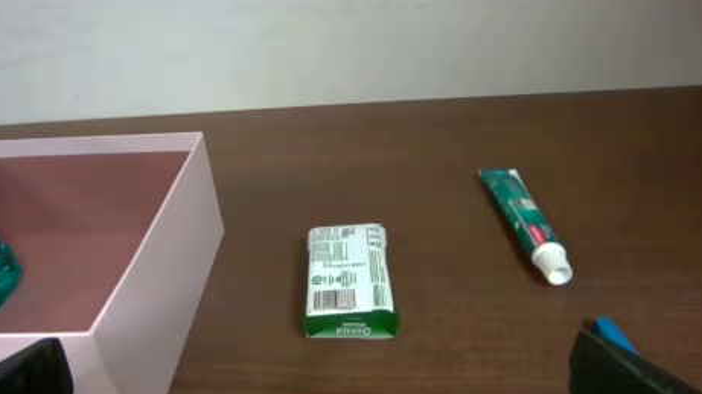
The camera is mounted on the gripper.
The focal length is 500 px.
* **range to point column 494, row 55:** 59.1cm
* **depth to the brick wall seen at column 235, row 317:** Brick wall not found
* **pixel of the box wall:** column 153, row 309
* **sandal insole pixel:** Not visible
